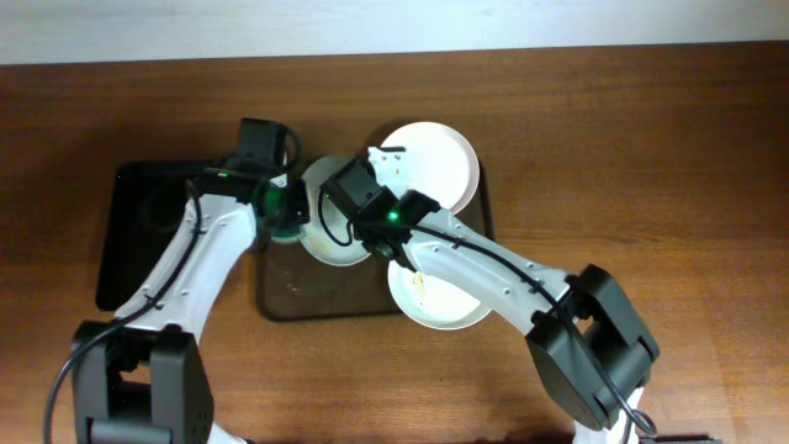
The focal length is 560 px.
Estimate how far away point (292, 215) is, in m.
0.783
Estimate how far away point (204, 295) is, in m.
0.503
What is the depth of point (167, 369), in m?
0.431
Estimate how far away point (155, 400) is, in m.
0.438
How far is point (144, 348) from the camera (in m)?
0.465
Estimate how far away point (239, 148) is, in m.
0.663
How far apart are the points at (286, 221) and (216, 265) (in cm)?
26.0
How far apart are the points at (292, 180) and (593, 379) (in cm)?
47.9
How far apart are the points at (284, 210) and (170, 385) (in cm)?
35.3
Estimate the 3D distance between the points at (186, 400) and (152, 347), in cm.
5.7
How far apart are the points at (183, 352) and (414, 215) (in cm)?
27.9
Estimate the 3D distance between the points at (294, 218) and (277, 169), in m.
0.106
